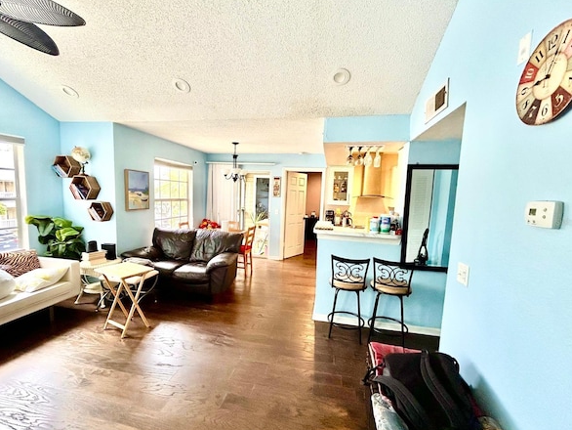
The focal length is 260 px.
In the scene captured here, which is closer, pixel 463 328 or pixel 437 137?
pixel 463 328

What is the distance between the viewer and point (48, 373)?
6.73 feet

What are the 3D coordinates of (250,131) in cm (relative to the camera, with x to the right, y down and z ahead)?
(-55, -127, 401)

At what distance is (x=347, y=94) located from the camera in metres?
2.70

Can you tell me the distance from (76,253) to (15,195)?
999 mm

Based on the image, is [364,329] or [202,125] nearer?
[364,329]

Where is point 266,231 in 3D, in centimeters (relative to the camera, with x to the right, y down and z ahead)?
(-48, 40, 638)

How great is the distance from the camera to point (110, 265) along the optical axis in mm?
3131

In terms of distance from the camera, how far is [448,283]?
1647 millimetres

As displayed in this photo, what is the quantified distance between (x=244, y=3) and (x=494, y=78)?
1.71 m

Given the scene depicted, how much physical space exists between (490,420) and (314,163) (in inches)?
203

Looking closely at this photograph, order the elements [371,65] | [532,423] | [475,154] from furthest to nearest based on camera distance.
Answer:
[371,65] > [475,154] > [532,423]

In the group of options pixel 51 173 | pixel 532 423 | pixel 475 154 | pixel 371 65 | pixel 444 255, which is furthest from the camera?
pixel 51 173

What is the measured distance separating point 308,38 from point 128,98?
226 cm

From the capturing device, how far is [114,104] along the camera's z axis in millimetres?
3224

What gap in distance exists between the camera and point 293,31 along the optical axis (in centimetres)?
212

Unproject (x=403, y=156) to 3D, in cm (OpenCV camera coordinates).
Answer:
(142, -70, 320)

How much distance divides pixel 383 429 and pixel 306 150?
486cm

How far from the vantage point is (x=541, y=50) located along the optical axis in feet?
3.22

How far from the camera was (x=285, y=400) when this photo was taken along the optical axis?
190 cm

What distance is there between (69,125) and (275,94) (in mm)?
3154

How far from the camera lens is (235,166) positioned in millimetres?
5733

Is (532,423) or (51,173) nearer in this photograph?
(532,423)
